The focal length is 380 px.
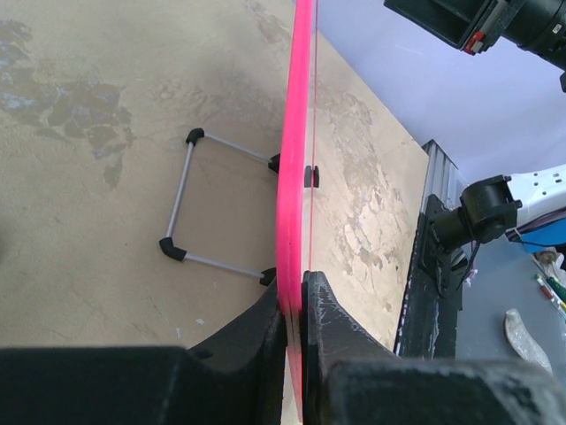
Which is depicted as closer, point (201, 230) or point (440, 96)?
point (201, 230)

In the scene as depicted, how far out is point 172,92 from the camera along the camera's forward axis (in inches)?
17.30

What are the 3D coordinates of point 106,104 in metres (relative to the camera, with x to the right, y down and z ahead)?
(-0.166, -0.102, 0.380)

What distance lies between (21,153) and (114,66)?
0.141m

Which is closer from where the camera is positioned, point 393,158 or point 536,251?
point 393,158

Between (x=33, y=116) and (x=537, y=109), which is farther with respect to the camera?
(x=537, y=109)

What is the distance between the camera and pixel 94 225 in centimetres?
32.2

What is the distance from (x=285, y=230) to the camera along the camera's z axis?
3.81 inches

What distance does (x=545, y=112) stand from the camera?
28.67 inches

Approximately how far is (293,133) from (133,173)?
299 mm

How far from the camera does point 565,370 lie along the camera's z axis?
0.759 meters

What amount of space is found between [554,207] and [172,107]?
541 mm

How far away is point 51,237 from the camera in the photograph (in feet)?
0.982

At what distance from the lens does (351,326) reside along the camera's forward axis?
0.087 meters

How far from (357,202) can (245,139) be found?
0.651 ft

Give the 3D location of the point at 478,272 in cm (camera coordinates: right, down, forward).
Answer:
(38.1, 11.7, 70.3)

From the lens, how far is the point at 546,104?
0.718 metres

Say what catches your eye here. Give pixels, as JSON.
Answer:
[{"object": "wire stand", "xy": [207, 204]}]
